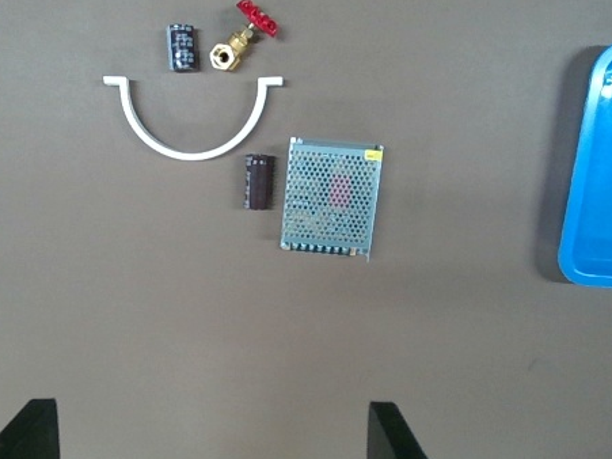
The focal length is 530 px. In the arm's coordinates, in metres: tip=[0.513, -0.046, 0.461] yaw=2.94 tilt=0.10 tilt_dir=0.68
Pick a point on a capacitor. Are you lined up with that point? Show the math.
Capacitor: at (258, 164)
Spot straight below the gripper: (261, 219)
Gap right in the image: about -0.001 m
Gap up in the image: about 0.065 m
Image right, in the arm's axes = (cos(yaw), sin(yaw)) = (cos(2.94), sin(2.94)) = (-0.980, 0.200)
Image up, in the arm's axes = (-sin(yaw), cos(yaw)) = (-0.200, -0.980)
Move = gap right * image right + gap up * image up = -0.001 * (-0.980, 0.200) + 0.065 * (-0.200, -0.980) = (-0.012, -0.064) m
Target = tip + move = (0.513, -0.046) + (-0.012, -0.064) = (0.501, -0.110) m
Length of the move = sqrt((-0.012)^2 + (-0.064)^2) = 0.065 m
Lined up (within 0.02 m)? 0.065 >= 0.02, so no
